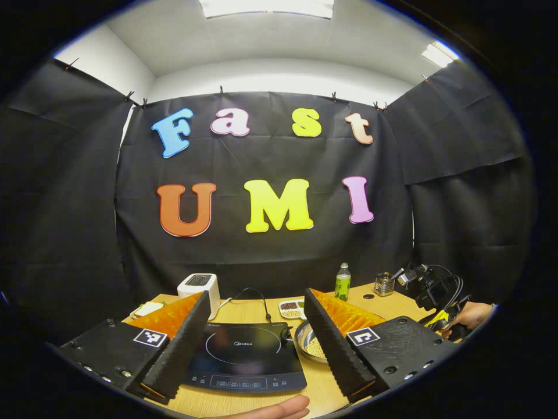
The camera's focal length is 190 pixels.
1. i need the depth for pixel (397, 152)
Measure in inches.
around 42.4 inches
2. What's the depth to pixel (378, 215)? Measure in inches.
around 38.8 inches
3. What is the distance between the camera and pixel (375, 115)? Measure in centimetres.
around 112.3 centimetres
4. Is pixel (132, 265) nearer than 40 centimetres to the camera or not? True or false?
false
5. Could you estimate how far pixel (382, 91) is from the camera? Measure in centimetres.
around 129.6 centimetres
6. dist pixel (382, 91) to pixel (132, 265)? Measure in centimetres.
around 258.2 centimetres
